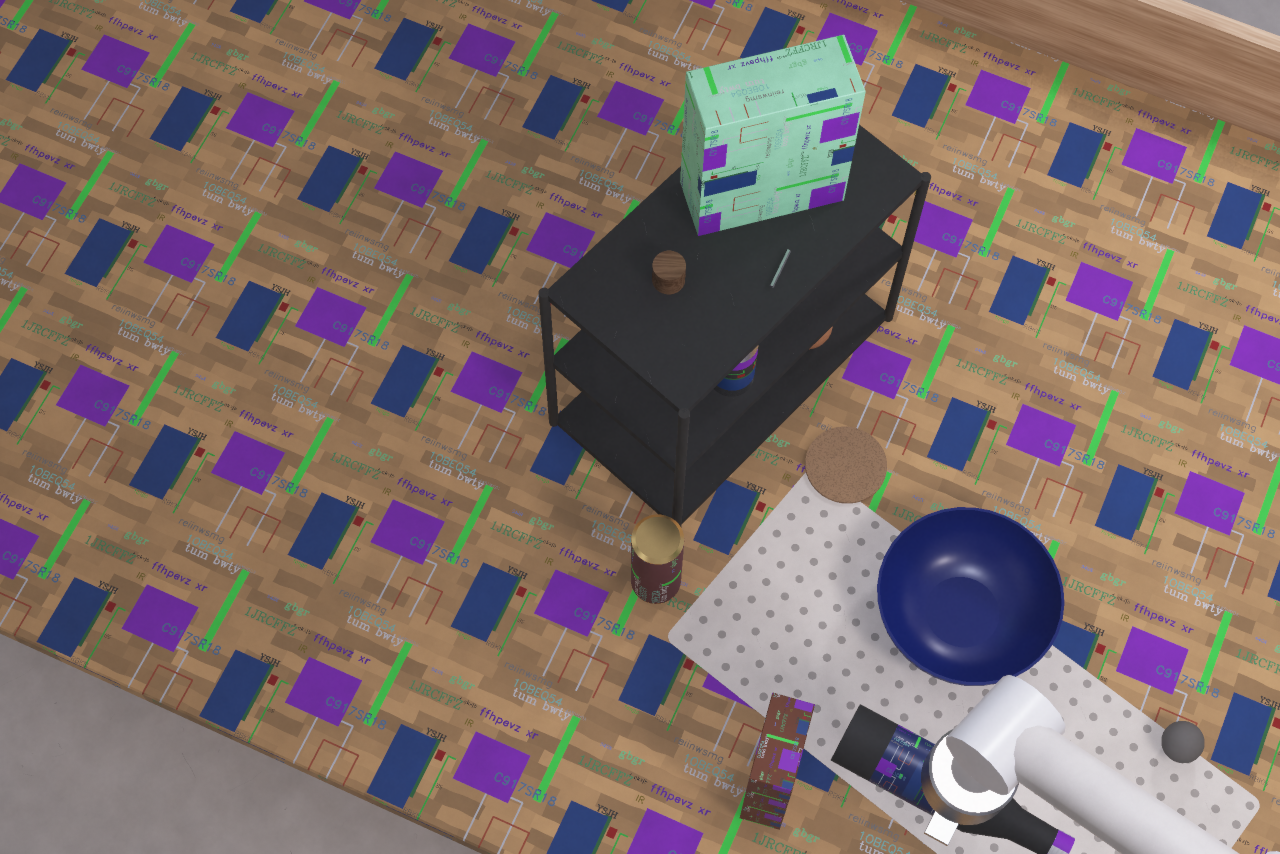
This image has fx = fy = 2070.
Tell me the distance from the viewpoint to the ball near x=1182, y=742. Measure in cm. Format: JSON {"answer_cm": 209}
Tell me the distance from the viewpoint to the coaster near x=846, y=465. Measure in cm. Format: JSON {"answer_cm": 224}
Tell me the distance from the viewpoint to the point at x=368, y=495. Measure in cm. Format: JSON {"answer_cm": 223}
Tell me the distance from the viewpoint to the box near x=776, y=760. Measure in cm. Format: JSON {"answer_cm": 195}
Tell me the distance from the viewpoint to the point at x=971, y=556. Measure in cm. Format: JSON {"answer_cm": 220}
